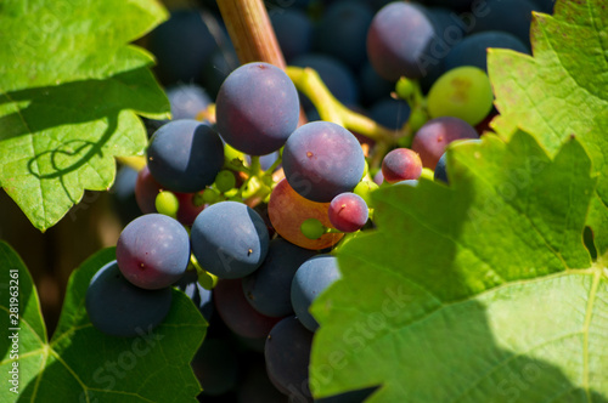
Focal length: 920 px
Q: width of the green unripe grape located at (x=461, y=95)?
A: approx. 1.3 centimetres
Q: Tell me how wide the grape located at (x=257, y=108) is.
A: approx. 1.4 centimetres
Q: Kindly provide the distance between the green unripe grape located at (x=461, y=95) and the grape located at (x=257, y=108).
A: approx. 4.4 centimetres
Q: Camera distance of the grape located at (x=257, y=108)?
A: approx. 15.7 centimetres
